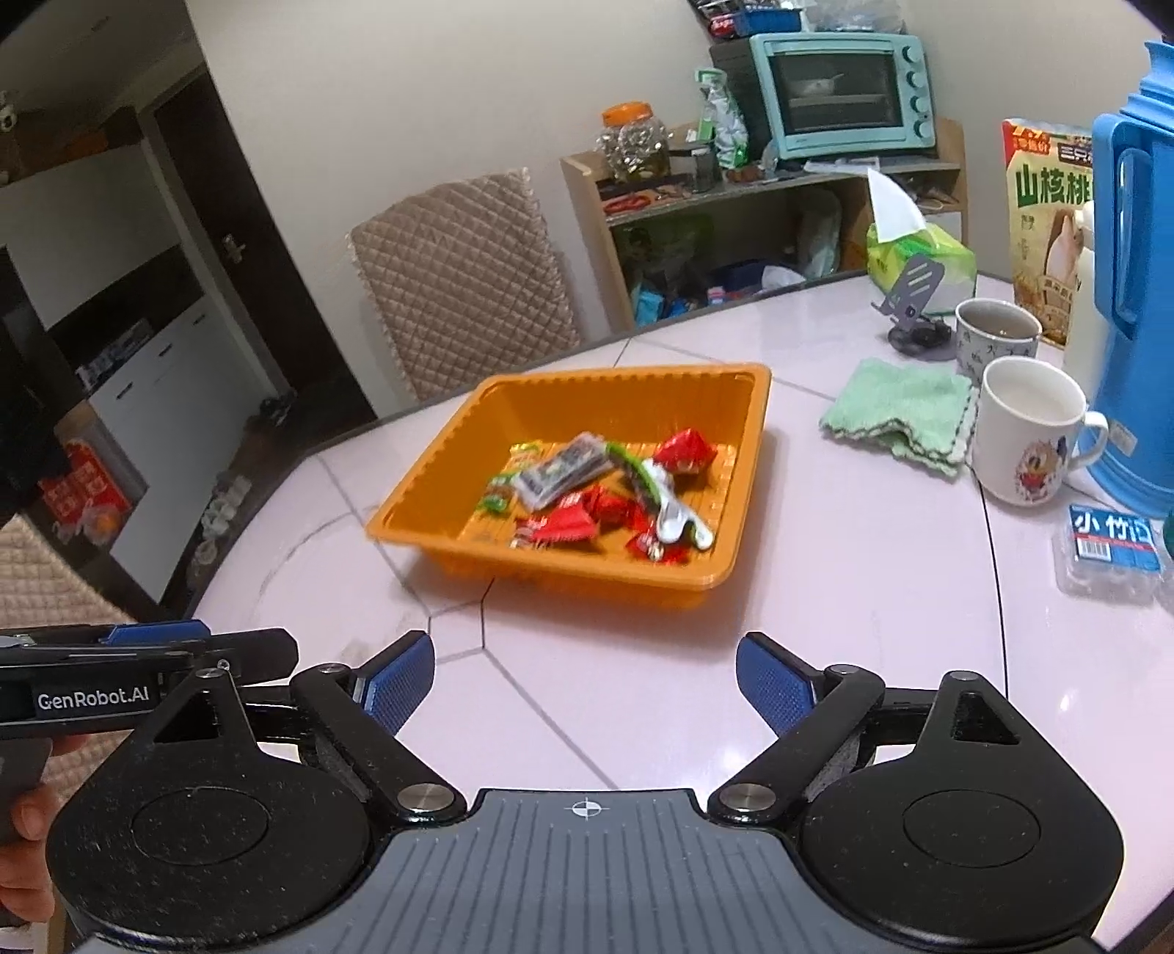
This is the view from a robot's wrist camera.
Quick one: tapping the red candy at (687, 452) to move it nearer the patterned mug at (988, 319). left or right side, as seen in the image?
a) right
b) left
b
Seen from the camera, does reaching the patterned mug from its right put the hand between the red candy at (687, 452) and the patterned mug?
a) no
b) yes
a
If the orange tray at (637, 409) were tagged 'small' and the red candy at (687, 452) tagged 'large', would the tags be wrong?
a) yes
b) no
a
